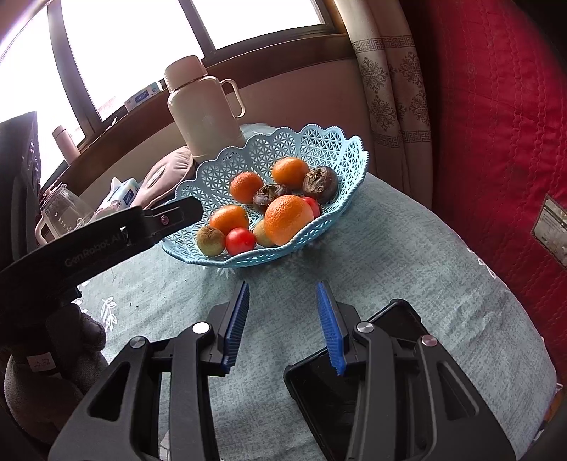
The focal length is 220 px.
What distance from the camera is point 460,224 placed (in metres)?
0.748

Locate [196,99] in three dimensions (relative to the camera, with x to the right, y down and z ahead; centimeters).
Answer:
(-16.3, -26.0, 34.2)

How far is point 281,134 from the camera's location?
27.3 cm

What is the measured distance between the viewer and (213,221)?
203mm

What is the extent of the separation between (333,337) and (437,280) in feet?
0.307

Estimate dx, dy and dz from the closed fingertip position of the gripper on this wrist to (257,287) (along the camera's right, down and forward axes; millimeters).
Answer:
(-21, 8, 46)

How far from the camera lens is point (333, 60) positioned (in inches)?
24.38

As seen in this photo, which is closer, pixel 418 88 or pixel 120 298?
pixel 120 298

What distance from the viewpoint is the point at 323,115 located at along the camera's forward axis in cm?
74.1

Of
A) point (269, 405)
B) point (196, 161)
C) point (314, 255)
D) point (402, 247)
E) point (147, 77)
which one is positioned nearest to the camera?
point (269, 405)

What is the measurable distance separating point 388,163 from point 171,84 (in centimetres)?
86.7

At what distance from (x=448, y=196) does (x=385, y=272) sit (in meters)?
0.942

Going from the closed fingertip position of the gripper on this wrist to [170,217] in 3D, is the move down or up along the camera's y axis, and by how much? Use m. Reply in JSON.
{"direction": "up", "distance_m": 0.046}

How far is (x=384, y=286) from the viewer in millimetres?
130

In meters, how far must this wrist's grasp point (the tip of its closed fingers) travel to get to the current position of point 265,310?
0.037

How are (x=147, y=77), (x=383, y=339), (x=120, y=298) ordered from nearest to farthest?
(x=383, y=339)
(x=120, y=298)
(x=147, y=77)

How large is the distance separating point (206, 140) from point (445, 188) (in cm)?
96.2

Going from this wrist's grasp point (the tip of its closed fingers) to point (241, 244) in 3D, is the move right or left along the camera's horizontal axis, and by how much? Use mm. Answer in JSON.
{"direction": "left", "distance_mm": 35}

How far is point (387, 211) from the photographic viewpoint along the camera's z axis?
0.577 feet

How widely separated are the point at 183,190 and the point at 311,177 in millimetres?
157

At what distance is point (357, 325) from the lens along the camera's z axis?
79mm

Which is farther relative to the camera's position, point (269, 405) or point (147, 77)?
point (147, 77)

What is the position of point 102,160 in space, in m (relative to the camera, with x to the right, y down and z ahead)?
(-0.602, -0.246, 0.521)

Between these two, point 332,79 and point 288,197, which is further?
point 332,79

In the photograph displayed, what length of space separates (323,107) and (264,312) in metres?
0.802

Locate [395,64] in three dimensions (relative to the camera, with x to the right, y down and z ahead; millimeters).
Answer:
(419, -617, 533)

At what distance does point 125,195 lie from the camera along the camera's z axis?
43.8 cm
